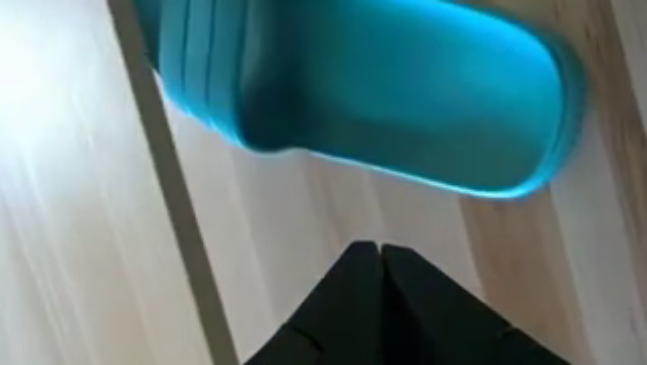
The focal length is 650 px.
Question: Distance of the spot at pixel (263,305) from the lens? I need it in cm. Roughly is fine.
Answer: 40 cm.

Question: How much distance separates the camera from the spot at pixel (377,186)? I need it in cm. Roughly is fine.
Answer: 34 cm.

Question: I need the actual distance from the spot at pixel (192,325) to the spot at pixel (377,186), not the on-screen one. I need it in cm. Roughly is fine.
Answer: 15 cm.

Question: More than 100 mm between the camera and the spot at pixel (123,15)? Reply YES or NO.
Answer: YES.

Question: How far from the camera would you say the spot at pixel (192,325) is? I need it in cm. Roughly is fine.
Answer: 22 cm.

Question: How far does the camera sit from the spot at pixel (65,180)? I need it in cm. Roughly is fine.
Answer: 24 cm.

